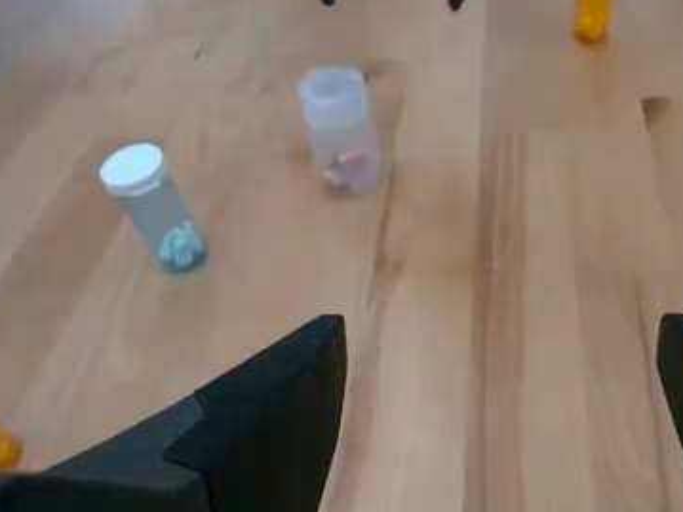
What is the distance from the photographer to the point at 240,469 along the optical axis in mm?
69

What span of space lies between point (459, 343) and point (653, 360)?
0.261ft

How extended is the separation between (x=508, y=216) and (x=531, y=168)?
0.036 metres

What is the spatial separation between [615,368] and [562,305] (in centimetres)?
3.6

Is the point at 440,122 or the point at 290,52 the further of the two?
the point at 290,52

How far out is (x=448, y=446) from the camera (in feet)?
0.755

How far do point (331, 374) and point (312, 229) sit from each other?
0.222m

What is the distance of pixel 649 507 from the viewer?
0.657 ft

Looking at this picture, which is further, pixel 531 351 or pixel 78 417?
pixel 78 417

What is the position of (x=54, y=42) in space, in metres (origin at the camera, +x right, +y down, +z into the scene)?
(-0.210, -0.158, 0.489)

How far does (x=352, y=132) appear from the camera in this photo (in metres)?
0.296

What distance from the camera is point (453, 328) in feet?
0.862

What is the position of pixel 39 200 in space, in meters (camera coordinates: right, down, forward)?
(-0.165, -0.031, 0.370)

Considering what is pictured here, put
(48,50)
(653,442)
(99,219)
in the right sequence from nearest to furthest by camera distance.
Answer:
(653,442) < (99,219) < (48,50)

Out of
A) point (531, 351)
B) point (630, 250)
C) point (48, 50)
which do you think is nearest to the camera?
point (531, 351)

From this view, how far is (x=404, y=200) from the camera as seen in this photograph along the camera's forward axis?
1.039 ft

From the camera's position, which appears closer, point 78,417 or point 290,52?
point 78,417

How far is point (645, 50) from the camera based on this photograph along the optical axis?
36.3 cm

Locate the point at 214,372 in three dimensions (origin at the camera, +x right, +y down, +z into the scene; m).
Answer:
(-0.052, 0.049, 0.273)

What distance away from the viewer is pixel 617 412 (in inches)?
8.81

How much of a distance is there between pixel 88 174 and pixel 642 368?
31.4cm

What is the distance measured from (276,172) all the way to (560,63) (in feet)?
0.620

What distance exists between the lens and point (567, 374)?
23.8cm
